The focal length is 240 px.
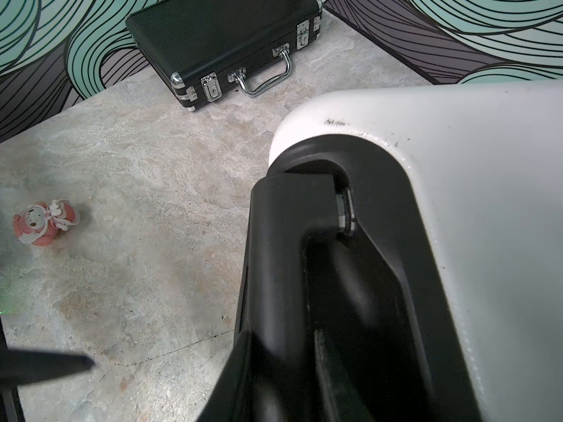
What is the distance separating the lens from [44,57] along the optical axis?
39.6 centimetres

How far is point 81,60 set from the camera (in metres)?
0.42

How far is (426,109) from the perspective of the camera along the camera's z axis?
12.9 cm

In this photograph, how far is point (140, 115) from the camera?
0.40 m

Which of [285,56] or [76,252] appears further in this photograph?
[285,56]

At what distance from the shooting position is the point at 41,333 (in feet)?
0.90

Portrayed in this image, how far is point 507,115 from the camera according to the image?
12.8cm

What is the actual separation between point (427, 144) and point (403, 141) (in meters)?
0.01

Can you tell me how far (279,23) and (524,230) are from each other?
444 millimetres

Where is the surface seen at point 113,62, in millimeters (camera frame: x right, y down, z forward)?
(-322, -265, 445)

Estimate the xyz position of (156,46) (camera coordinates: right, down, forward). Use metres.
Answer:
(-0.207, -0.254, 0.386)

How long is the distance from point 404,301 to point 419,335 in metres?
0.01

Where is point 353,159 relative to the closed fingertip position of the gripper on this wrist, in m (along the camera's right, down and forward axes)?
(0.034, -0.072, 0.015)

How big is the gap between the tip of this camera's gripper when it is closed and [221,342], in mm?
206

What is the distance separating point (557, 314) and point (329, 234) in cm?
9.0

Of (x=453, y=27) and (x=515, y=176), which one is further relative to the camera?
(x=453, y=27)

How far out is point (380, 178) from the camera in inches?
4.17

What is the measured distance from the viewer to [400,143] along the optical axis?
11.9 cm

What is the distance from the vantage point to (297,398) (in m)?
0.07

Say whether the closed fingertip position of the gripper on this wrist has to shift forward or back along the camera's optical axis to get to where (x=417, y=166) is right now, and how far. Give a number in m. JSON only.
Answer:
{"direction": "forward", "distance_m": 0.019}

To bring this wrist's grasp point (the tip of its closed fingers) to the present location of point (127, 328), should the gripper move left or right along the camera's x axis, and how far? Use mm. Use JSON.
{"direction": "left", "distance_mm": 179}

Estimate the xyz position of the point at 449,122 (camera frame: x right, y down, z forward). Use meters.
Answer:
(0.088, -0.043, 0.126)

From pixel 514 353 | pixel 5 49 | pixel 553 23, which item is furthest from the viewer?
pixel 5 49

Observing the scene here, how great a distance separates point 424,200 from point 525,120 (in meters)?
0.08

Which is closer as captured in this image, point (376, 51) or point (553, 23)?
point (553, 23)

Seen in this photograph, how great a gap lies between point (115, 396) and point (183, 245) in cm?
16.2

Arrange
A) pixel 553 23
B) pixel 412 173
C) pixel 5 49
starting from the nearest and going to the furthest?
1. pixel 412 173
2. pixel 553 23
3. pixel 5 49
